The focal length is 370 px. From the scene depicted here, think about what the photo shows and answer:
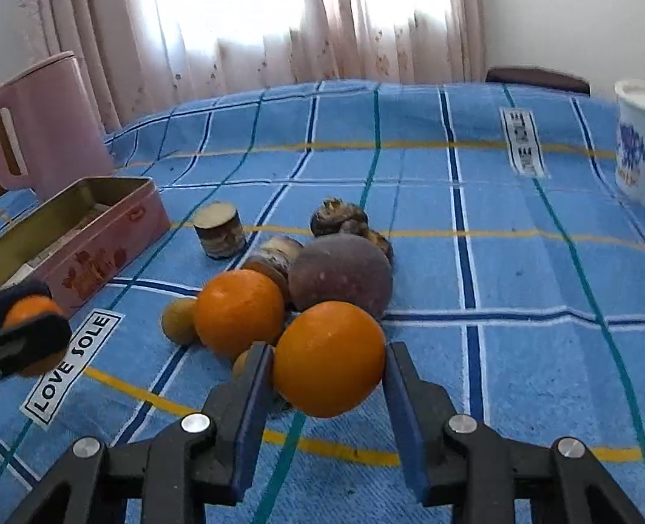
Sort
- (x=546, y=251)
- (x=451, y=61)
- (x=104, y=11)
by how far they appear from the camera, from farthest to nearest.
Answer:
1. (x=451, y=61)
2. (x=104, y=11)
3. (x=546, y=251)

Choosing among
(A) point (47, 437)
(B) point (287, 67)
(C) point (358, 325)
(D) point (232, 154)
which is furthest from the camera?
(B) point (287, 67)

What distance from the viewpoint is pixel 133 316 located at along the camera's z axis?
8.67 inches

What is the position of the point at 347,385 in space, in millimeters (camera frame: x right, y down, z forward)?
(8, 37, 107)

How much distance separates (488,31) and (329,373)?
264.1 centimetres

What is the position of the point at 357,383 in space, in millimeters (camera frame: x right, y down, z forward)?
(10, 37, 108)

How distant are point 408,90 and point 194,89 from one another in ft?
3.136

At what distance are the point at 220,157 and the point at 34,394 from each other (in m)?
0.340

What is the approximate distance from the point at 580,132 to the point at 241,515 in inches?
16.68

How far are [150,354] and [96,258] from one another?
10.8cm

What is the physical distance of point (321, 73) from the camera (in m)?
1.347

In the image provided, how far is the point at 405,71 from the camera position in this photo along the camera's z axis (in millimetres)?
1674

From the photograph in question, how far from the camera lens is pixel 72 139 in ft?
1.410

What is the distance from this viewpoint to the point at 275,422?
0.151 m

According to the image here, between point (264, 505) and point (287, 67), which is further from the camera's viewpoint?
point (287, 67)

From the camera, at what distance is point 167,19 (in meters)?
0.911

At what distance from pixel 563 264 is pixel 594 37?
234.4 cm

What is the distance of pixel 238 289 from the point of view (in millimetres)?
176

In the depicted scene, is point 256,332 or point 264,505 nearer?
point 264,505

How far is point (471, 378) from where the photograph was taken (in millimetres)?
149

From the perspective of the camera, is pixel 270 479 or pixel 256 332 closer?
pixel 270 479

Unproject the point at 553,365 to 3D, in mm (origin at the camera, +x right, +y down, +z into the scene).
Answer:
(105, 48, 142)

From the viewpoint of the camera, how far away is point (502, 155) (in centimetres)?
32.8
